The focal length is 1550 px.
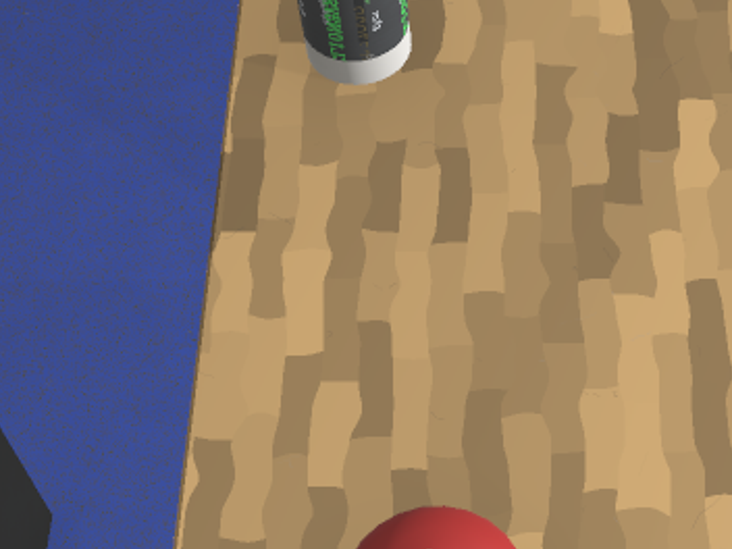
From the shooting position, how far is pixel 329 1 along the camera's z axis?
66.0cm

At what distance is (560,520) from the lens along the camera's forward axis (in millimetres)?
567

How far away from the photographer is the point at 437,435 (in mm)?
593

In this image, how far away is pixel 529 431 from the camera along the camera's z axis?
590mm
